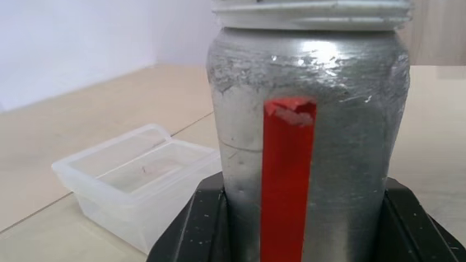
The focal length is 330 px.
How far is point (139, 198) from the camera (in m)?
0.192
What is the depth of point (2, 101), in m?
0.559
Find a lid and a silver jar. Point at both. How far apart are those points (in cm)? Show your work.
Lid: at (288, 6), depth ≈ 5.7 cm
Silver jar: at (321, 41), depth ≈ 5.8 cm
Offset across the image ≈ 0.8 cm
Depth offset = 5.8 − 5.7 = 0.1 cm
Total distance = √(offset across the image² + depth offset²) = √(0.8² + 0.1²) = 0.8 cm
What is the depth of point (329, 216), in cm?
6.7
